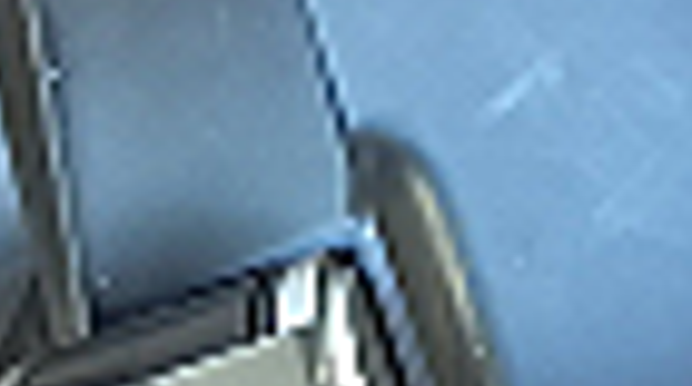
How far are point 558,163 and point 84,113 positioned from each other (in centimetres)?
29.0

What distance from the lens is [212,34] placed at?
50.4 cm

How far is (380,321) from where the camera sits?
362 mm

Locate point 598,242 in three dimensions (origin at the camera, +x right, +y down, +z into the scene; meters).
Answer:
(0.105, 0.021, 0.371)

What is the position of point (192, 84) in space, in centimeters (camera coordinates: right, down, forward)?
(-8.5, -6.0, 50.6)

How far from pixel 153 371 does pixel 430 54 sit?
0.619ft

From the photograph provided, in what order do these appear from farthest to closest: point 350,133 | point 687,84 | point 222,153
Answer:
point 222,153
point 350,133
point 687,84

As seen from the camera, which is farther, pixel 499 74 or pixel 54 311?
pixel 54 311

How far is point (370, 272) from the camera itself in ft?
1.221

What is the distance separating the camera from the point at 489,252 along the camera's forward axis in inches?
15.18

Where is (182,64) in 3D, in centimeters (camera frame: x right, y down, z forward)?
(-9.1, -7.2, 51.2)

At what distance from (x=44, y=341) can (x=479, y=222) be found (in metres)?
0.260

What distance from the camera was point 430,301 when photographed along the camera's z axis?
0.380 metres

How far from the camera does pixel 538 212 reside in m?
0.382

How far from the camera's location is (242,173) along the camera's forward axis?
0.481 m

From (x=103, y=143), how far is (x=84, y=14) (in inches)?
3.23

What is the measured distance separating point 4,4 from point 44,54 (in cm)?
4.1

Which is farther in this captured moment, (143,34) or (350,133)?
(143,34)

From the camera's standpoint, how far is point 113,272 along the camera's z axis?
1.664 ft

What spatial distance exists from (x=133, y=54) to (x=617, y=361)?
324 mm

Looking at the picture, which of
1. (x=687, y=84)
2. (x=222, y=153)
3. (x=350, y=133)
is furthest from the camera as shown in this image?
(x=222, y=153)

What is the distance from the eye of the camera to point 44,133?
1.769ft
